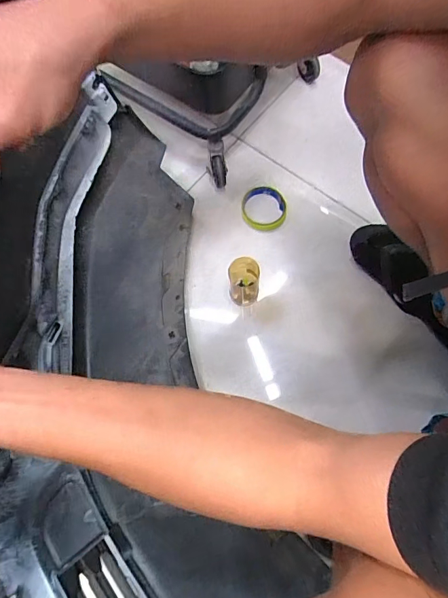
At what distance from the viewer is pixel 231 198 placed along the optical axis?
0.81 meters

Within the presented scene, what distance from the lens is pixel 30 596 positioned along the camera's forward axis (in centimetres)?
44.3

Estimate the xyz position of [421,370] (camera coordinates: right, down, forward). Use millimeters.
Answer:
(321, 115, 673)

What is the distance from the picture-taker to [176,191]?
75.2 centimetres

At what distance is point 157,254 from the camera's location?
0.73m

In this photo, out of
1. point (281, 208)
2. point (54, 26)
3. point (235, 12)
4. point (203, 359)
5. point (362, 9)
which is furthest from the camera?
point (281, 208)

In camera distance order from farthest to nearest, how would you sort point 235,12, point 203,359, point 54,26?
point 203,359, point 235,12, point 54,26

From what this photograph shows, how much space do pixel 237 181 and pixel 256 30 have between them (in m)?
0.51

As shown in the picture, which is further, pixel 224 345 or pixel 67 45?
pixel 224 345

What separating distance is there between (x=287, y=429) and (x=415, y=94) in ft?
0.96

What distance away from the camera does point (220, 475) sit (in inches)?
10.92

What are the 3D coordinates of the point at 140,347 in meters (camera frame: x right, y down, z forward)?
(-0.139, 0.081, 0.692)

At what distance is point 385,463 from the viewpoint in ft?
0.78

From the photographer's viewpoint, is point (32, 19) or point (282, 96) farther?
point (282, 96)

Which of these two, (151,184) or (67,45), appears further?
(151,184)

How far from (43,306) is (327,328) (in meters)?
0.47

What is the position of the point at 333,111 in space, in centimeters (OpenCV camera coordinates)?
(21.7, -37.2, 82.2)

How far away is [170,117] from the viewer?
0.77 metres

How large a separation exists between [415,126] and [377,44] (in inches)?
3.02

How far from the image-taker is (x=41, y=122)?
0.25 metres

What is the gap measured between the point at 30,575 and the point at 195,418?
0.33m

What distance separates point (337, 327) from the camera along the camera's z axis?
28.32 inches

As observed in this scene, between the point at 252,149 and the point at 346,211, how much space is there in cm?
23.4
